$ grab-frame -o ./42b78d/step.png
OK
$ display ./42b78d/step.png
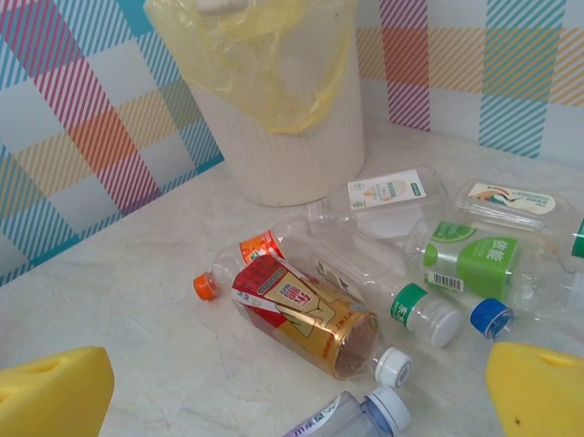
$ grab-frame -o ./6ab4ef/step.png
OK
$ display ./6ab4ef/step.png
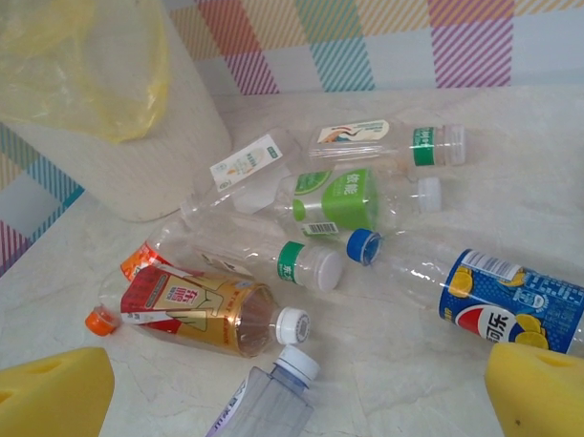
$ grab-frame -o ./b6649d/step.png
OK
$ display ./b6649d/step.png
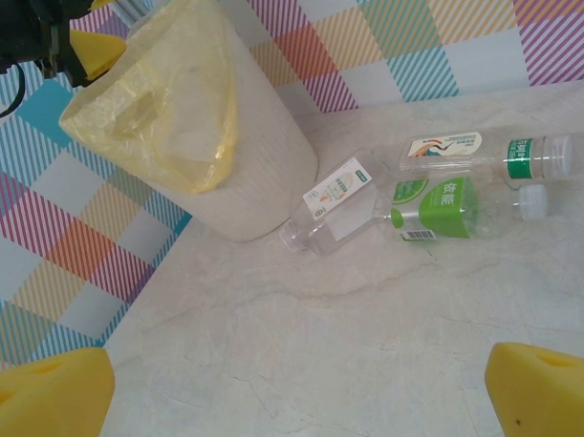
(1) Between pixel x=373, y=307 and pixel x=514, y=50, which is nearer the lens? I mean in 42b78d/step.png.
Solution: Pixel x=373, y=307 is closer.
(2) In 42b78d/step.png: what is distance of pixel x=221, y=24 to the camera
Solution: It's roughly 38.9 cm from the lens.
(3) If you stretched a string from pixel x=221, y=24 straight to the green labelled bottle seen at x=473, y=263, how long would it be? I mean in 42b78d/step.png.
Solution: Close to 34.3 cm.
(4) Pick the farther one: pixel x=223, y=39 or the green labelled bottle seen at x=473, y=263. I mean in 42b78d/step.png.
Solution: Pixel x=223, y=39 is the more distant one.
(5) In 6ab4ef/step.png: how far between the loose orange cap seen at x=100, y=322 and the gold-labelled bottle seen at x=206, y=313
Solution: It's about 16.9 cm.
